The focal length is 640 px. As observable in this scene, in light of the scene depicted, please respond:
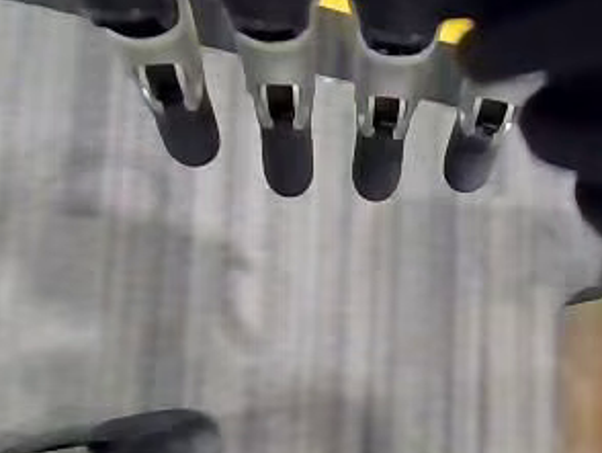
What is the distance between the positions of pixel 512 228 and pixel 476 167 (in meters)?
0.580

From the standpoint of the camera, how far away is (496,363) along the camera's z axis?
67.1 cm

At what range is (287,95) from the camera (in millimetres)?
169

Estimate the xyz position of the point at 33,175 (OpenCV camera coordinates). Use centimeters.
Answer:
(-23.1, -4.0, 60.3)

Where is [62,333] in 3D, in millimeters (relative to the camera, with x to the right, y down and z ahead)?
(-205, 94, 568)

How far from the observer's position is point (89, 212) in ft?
1.985

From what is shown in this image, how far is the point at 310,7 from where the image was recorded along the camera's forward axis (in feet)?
0.444

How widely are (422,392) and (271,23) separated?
561 millimetres

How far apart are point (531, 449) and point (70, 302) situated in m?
0.493

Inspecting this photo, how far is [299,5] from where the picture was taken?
5.09 inches

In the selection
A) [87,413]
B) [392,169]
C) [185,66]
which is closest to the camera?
[185,66]

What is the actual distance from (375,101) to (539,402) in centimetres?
60.0

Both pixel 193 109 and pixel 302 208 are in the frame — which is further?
pixel 302 208

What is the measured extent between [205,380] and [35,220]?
7.92 inches

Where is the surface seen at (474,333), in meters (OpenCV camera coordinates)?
(0.189, 0.115, 0.674)

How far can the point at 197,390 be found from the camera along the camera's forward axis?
22.98 inches

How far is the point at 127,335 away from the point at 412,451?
0.985ft

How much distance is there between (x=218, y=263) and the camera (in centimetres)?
62.2

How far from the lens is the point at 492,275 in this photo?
2.291 ft

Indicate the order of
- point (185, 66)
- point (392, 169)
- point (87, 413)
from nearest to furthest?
point (185, 66), point (392, 169), point (87, 413)

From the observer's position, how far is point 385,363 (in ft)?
2.090

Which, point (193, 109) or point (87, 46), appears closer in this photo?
point (193, 109)

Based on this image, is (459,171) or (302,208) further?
(302,208)
